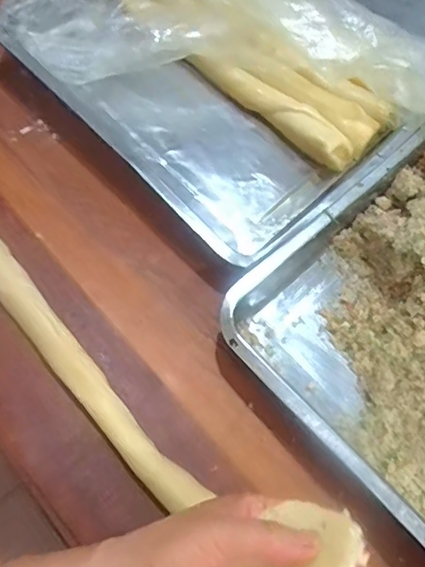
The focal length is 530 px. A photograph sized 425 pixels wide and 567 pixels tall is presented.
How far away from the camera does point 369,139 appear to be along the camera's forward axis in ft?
1.814

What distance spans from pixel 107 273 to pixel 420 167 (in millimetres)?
337

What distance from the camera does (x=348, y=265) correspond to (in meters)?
0.509

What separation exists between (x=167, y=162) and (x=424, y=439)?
36.9 cm

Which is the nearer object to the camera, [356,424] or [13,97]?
[356,424]

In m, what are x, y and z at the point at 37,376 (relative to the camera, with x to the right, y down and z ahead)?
(-0.141, 0.074, 0.453)

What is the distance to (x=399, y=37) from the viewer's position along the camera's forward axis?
20.80 inches

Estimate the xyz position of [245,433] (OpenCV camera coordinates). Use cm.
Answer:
(2.9, 12.5, 45.2)

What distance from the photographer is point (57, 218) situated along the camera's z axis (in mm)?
532

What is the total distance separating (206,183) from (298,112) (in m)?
0.124

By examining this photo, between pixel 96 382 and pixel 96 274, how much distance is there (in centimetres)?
10.6

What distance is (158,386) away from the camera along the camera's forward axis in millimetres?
469

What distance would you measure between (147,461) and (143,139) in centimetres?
32.8

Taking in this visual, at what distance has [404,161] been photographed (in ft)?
1.691

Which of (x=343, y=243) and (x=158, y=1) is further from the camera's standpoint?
(x=158, y=1)

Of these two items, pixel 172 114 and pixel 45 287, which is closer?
pixel 45 287

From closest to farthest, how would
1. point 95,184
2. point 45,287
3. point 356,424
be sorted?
1. point 356,424
2. point 45,287
3. point 95,184

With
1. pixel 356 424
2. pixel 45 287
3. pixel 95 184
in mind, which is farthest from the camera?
pixel 95 184

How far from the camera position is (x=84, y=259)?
0.510 m

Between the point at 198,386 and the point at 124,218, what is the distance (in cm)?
18.1

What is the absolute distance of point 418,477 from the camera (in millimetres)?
413

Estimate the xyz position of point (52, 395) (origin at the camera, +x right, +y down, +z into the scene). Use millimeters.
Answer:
(-127, 89, 447)

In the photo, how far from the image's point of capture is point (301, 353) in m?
0.475
